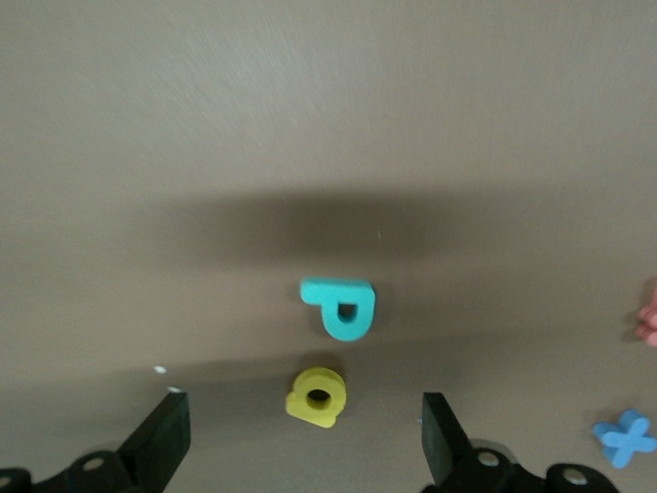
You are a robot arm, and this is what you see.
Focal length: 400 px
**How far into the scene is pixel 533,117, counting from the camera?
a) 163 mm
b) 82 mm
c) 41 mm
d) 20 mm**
a) 163 mm

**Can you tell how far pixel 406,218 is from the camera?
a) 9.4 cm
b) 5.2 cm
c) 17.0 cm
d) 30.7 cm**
c) 17.0 cm

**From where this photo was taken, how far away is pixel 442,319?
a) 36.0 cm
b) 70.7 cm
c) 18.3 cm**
c) 18.3 cm

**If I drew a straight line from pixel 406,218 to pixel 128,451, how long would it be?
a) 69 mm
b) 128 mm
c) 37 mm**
b) 128 mm

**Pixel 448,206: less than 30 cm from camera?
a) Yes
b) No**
a) Yes

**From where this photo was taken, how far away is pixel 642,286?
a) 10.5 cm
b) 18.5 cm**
b) 18.5 cm

